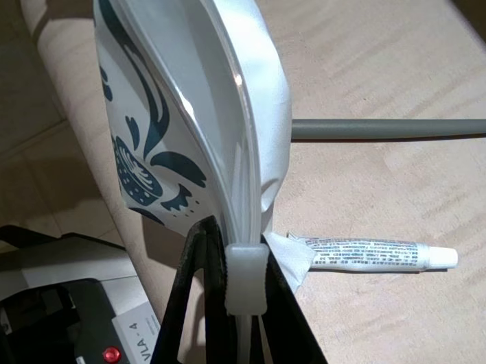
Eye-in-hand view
Which image direction, right or left, takes a centred tool toward the toothpaste tube?
A: right
B: left
A: right

Should a centred tool travel towards or away from the right side of the frame to grab the toothpaste tube?
A: away from
B: towards
B: towards

